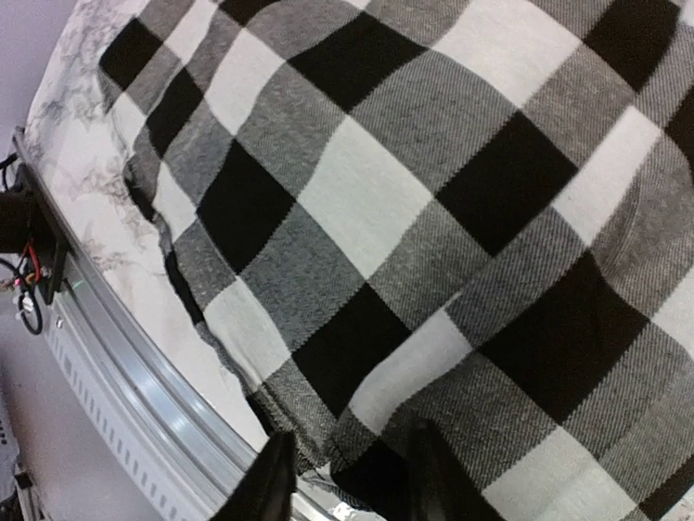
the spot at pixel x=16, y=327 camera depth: 34 cm
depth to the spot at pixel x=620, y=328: 9 cm
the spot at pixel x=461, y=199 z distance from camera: 11 cm
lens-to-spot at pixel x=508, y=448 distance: 10 cm
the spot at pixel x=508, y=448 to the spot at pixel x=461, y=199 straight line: 8 cm
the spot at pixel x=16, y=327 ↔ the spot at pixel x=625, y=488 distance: 56 cm
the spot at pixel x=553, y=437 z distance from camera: 9 cm
